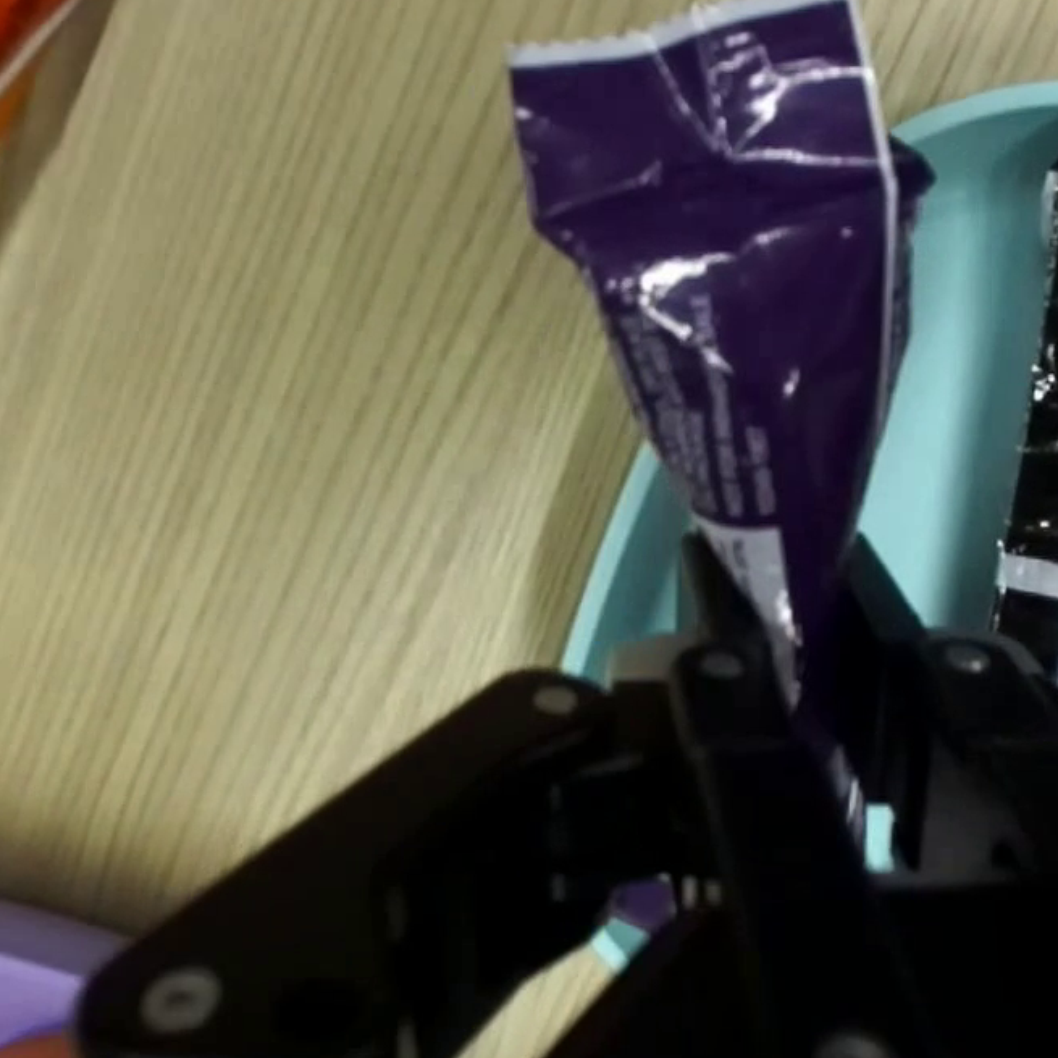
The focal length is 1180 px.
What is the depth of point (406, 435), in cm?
22.6
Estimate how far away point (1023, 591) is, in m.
0.215
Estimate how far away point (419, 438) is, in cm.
22.6
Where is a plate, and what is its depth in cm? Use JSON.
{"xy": [958, 338], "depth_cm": 22.4}
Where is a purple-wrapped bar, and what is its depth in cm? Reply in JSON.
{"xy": [738, 256], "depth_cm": 12.8}
